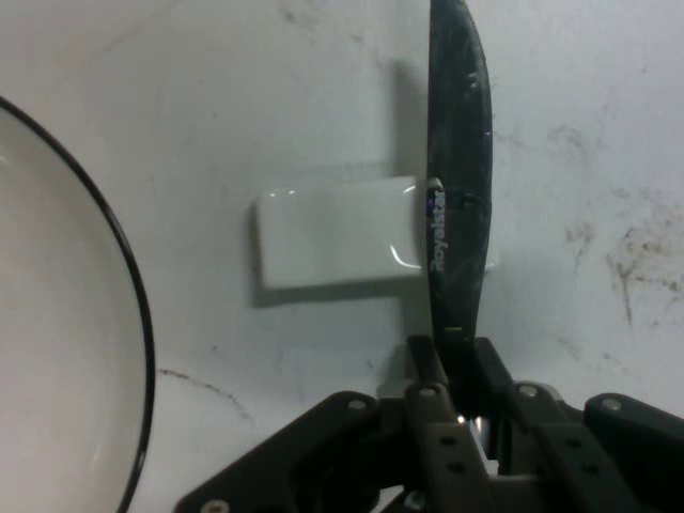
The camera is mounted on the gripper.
Give me the range from the camera to the point at column 524, row 324.
Answer: around 203mm
What's farther from the viewpoint: the knife near column 459, row 204 or the point at column 241, row 404?
Answer: the point at column 241, row 404
Can you tell how far the plate near column 64, row 322 is from the camera?
Answer: around 195mm
Is it the case that the point at column 323, row 430 lies farther from the camera than the point at column 90, row 421? Answer yes or no.
Answer: no
Quick check: how far is the plate near column 64, row 322 from the knife near column 459, row 204?
Answer: around 121mm
